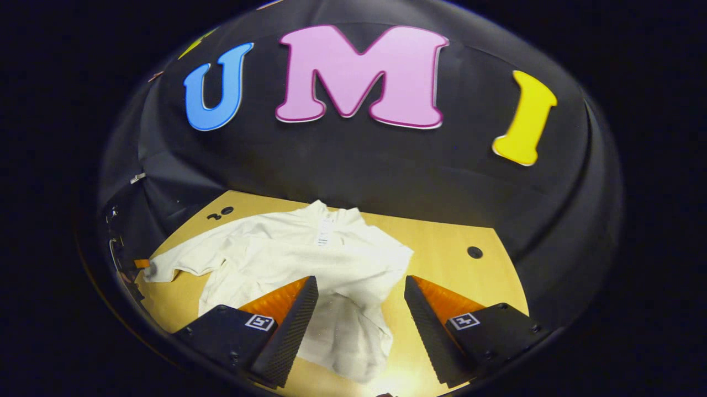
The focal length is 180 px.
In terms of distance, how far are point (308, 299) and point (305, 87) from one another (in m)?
0.42

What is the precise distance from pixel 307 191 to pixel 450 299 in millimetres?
548

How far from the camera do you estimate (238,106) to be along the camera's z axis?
34.1 cm

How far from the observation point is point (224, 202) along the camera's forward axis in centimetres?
61.2

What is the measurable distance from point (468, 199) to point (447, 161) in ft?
0.56

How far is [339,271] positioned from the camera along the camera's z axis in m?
0.37

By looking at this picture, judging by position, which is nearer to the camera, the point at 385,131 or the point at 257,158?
the point at 385,131

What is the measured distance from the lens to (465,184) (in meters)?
0.43

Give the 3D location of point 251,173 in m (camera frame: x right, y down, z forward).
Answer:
(-0.375, -0.121, 0.557)

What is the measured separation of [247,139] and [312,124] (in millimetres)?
233

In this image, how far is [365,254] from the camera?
424mm

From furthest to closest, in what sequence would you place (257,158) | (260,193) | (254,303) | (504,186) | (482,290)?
1. (260,193)
2. (257,158)
3. (504,186)
4. (482,290)
5. (254,303)

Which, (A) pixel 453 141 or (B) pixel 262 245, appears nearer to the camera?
(A) pixel 453 141

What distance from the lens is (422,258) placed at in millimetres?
423

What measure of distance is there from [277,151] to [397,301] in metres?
0.53

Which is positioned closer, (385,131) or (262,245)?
(385,131)

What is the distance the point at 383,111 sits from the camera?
328 millimetres

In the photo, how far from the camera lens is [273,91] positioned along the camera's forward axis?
31.1cm

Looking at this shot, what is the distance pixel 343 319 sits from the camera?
262 mm

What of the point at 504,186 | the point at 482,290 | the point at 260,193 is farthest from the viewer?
the point at 260,193

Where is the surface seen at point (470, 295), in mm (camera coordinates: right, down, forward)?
(276, 249, 300)

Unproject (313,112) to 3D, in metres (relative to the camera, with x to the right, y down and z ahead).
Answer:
(-0.093, -0.233, 0.342)

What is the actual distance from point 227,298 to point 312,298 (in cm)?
30.8
